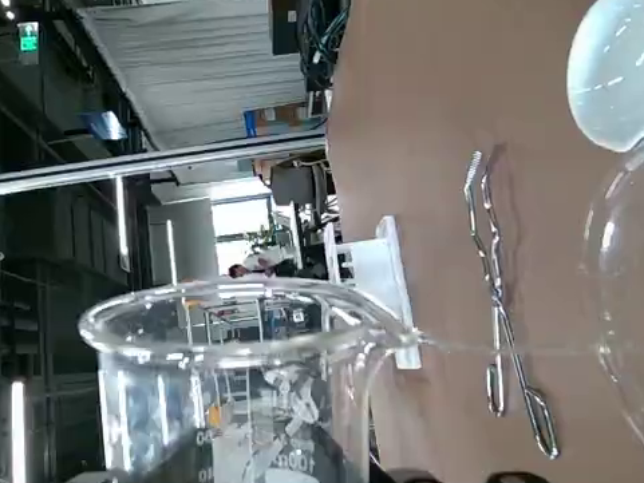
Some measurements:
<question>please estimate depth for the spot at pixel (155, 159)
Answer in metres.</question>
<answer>1.279 metres</answer>
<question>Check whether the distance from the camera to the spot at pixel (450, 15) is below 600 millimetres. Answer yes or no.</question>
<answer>Yes</answer>
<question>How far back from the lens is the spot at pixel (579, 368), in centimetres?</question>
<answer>33.4 centimetres</answer>
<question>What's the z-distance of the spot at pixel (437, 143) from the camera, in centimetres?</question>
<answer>53.7 centimetres</answer>
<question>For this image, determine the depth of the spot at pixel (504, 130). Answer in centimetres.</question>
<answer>39.0 centimetres</answer>
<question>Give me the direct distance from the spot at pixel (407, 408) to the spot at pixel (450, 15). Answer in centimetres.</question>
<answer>59.8 centimetres</answer>
